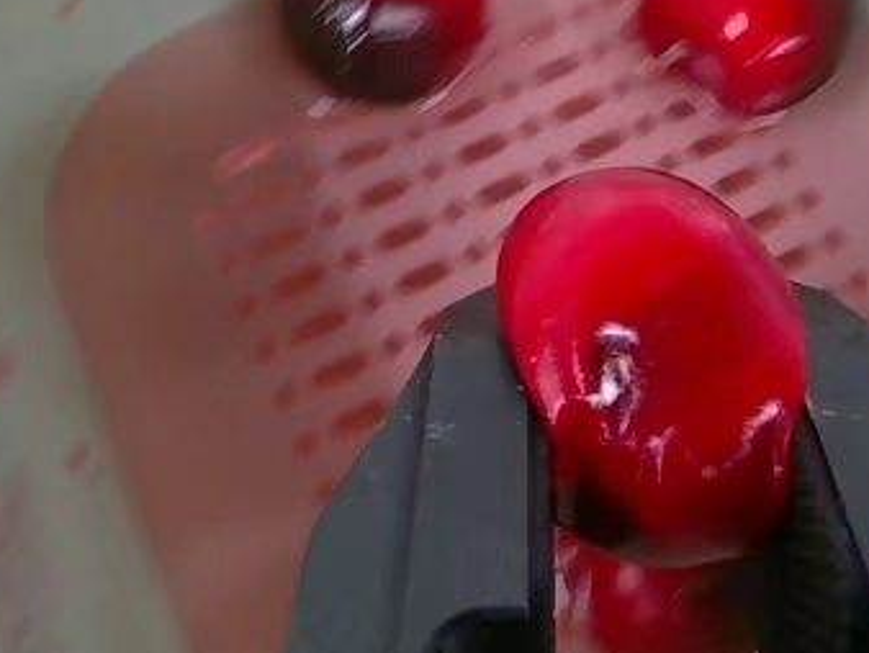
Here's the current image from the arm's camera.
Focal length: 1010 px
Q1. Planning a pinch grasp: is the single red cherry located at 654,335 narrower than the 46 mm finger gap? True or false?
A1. True

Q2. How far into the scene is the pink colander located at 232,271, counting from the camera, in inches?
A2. 6.1 in

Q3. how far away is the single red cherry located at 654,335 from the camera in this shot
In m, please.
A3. 0.070 m

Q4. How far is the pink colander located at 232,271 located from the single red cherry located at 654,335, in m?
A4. 0.100 m

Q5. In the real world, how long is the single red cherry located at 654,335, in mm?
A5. 31 mm

